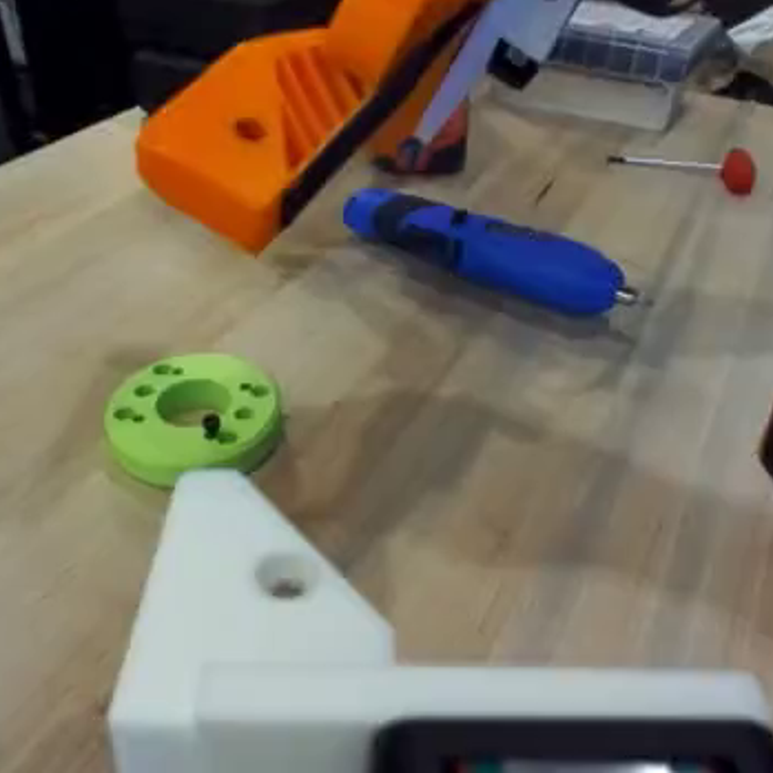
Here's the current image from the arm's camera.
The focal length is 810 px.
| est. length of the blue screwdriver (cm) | 21.5 |
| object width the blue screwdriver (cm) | 4.3 |
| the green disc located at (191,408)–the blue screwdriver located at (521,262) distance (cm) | 22.6 |
